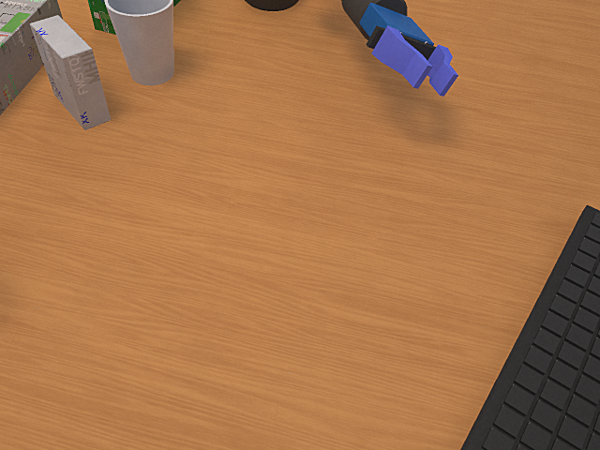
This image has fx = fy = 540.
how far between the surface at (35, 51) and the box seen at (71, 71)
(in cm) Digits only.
13.7
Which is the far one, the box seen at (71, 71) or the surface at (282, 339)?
box seen at (71, 71)
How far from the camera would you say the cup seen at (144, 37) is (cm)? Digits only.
55.9
